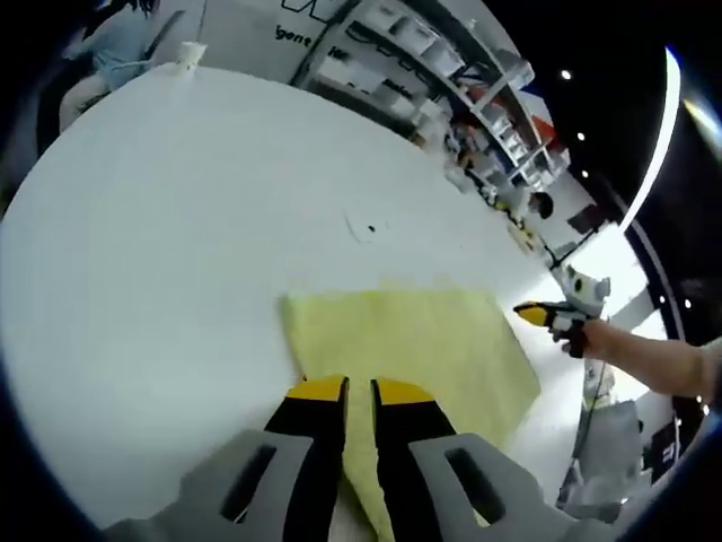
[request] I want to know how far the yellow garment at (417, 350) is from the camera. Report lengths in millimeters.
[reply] Approx. 211 mm
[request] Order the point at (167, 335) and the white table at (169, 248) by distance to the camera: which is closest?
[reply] The point at (167, 335)
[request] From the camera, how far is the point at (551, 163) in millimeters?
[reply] Approx. 2797 mm
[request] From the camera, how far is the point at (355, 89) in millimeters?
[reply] Approx. 1447 mm
